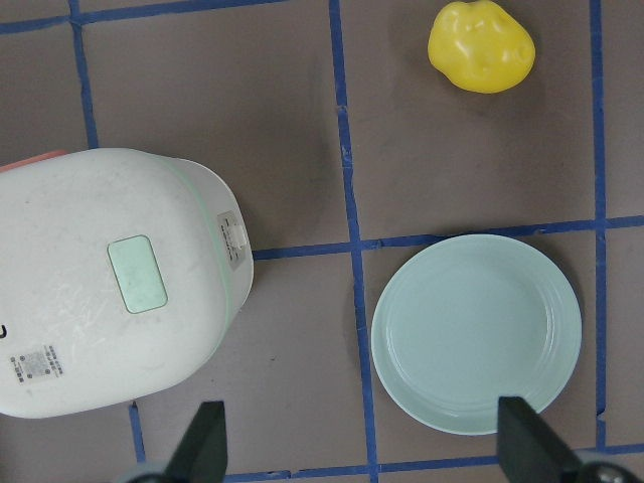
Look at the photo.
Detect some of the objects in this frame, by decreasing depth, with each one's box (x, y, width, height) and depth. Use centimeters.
- light green plate: [371, 234, 211, 201], 46.2 cm
- white plastic appliance: [0, 149, 253, 269], 27.9 cm

